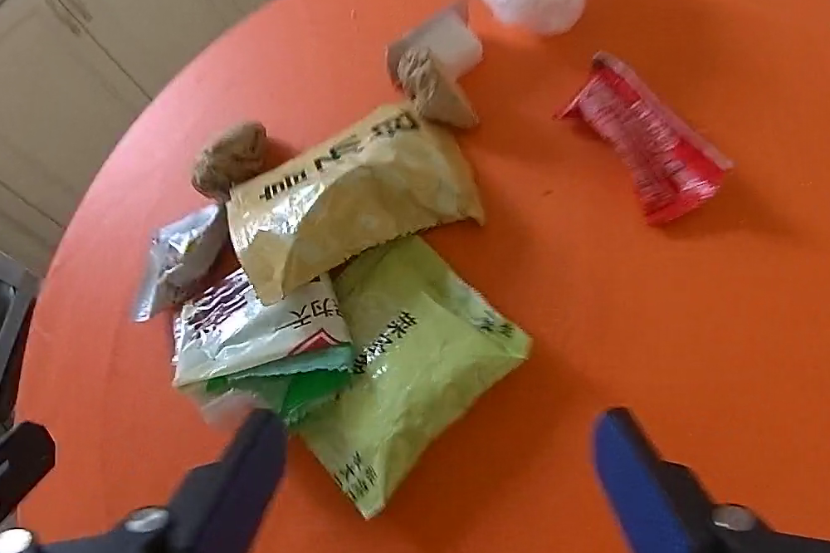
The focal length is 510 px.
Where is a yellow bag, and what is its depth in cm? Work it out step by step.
Position in the image: (356, 198)
Edges: (232, 240), (460, 152)
Size in pixels = sqrt((460 - 232)^2 + (240 - 152)^2) = 244 px
Real size ≈ 9.4 cm
Depth = focal length * real size / size in pixels = 510 * 9.4 / 244 = 19.6 cm
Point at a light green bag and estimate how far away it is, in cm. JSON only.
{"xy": [423, 374], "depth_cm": 15.5}
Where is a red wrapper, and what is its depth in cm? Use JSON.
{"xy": [646, 149], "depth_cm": 17.0}
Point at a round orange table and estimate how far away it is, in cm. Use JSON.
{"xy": [778, 398], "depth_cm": 13.4}
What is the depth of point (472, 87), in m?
0.217
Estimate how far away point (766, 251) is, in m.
0.154
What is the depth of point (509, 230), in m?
0.183
